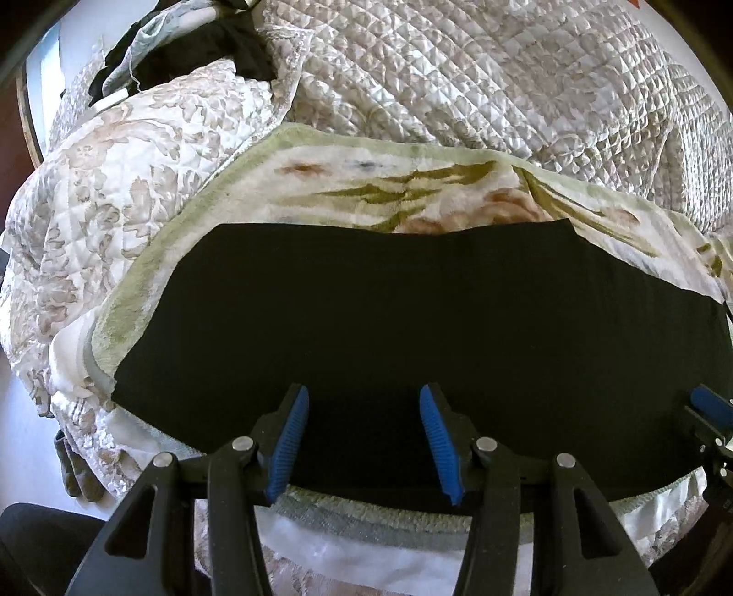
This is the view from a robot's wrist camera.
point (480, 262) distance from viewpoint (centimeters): 18.6
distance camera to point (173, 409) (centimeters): 12.1
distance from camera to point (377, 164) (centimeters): 32.6
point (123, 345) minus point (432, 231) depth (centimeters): -9.0
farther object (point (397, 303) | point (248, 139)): point (248, 139)
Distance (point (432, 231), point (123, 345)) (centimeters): 26.8
